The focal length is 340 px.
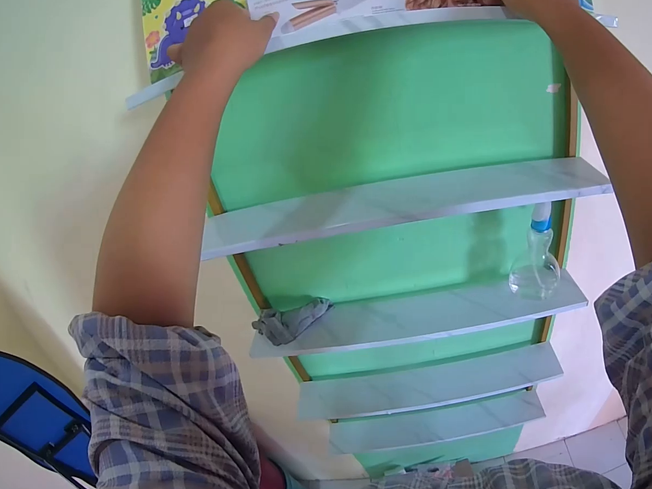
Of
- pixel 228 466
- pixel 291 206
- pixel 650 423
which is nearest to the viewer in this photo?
pixel 650 423

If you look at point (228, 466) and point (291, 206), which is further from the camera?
point (291, 206)

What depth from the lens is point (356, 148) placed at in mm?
482

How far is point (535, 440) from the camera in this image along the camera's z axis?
3.342 ft

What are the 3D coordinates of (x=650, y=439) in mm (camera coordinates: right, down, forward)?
(193, 126, 105)

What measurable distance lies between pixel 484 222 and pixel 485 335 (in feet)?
1.039

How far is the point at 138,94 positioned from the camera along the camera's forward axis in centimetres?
35.5

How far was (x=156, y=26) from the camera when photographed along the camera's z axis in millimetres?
350

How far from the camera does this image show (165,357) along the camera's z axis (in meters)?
0.198

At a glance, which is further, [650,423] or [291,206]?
[291,206]

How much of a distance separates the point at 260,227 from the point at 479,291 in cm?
40.0

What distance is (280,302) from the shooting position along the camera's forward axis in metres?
0.666

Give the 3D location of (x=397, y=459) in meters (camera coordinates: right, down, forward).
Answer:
(0.243, 0.854, 1.113)

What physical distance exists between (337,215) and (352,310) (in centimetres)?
24.0

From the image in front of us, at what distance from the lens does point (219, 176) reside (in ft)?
1.782

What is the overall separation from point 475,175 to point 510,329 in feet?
1.430

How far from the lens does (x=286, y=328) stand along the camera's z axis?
22.71 inches

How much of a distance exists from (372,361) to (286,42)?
68.0cm

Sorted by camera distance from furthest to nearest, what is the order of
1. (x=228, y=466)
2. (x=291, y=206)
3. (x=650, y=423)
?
1. (x=291, y=206)
2. (x=228, y=466)
3. (x=650, y=423)

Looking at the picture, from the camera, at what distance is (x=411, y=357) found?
2.416 feet

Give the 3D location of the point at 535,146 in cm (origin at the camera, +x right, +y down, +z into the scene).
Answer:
(32.5, -16.1, 44.0)

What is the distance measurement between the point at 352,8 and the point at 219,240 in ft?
1.165
